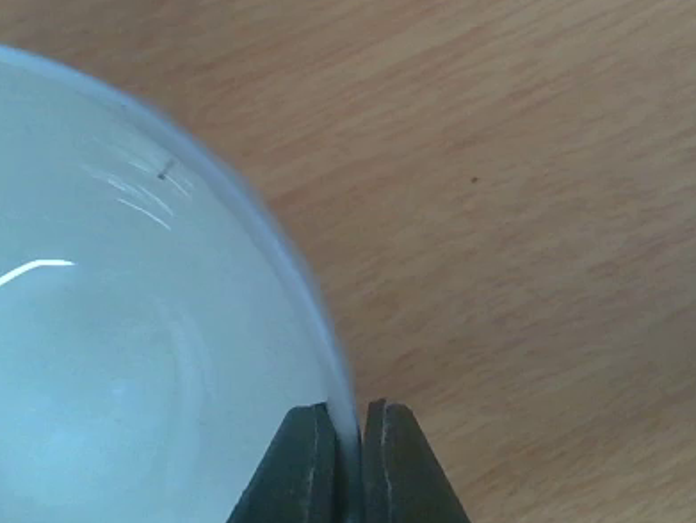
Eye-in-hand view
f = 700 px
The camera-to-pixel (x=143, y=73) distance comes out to 0.157 m.
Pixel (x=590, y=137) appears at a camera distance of 0.156 m.
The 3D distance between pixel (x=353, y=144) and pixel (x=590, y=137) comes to 0.053 m.
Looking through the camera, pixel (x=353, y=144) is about 0.156 m away.
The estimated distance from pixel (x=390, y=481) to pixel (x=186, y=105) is 0.111 m.
